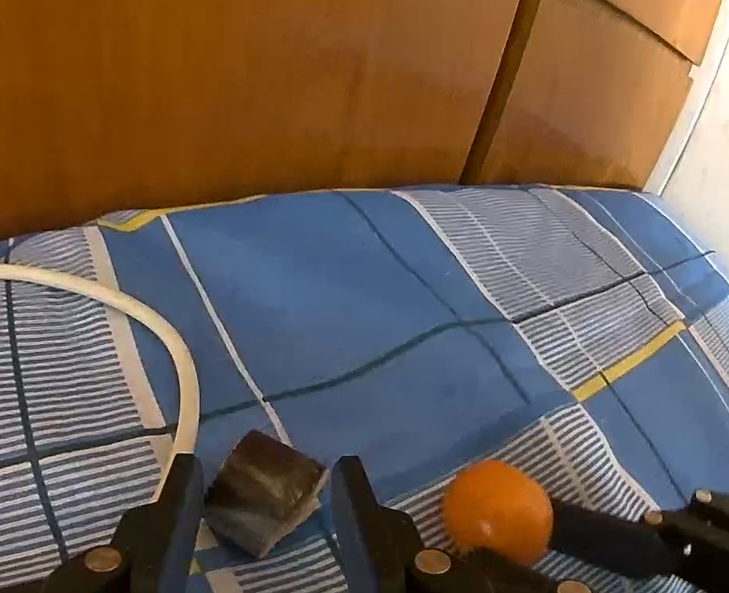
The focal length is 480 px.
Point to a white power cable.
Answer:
(183,392)

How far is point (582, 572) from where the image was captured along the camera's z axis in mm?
138

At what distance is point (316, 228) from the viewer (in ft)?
0.727

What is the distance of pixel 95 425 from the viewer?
125 millimetres

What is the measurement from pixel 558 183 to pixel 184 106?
0.350 meters

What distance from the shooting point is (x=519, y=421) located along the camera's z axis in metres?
0.172

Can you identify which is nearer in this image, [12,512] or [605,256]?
[12,512]

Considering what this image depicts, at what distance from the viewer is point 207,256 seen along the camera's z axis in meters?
0.197

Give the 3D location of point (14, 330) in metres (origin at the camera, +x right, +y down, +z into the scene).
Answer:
(-0.121, 0.010, 0.135)

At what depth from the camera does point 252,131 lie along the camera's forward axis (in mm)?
230

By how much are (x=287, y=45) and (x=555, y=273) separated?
193 mm

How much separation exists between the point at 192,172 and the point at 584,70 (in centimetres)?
31.9

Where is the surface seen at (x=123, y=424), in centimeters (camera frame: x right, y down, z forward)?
(-7.3, 3.9, 13.0)

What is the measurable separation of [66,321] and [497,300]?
19.5cm

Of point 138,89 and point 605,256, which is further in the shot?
point 605,256

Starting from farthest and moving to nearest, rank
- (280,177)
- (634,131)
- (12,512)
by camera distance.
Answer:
(634,131) > (280,177) > (12,512)

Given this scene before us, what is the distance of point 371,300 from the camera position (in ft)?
0.652

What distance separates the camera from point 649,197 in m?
0.472
